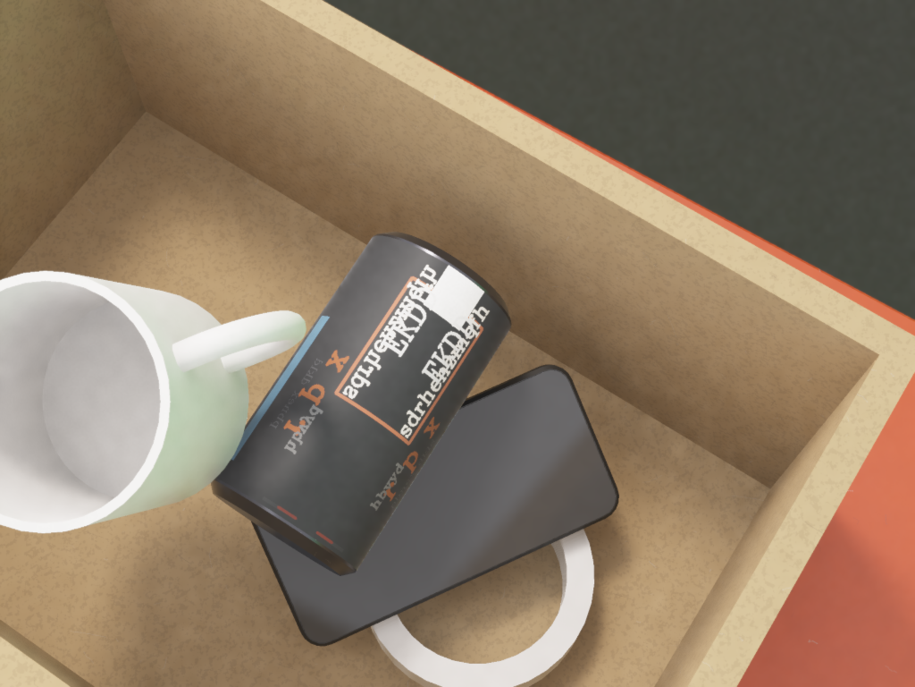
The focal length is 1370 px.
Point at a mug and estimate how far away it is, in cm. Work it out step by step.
Position in the image: (111, 396)
Edges: (153, 289), (153, 508)
Apparent span = 508 − 289 = 219 px
True span ≈ 7.4 cm
Distance from the camera = focal length × true span / apparent span = 1370 × 7.4 / 219 = 46.3 cm
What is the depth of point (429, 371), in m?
0.512
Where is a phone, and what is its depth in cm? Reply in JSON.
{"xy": [465, 508], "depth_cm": 56.7}
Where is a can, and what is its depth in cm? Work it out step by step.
Position in the image: (365, 400)
Edges: (276, 537), (453, 258)
Apparent span = √((453 − 276)² + (537 − 258)²) = 330 px
True span ≈ 12.2 cm
Distance from the camera = focal length × true span / apparent span = 1370 × 12.2 / 330 = 50.6 cm
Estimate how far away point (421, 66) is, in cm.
50.4
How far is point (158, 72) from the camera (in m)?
0.634
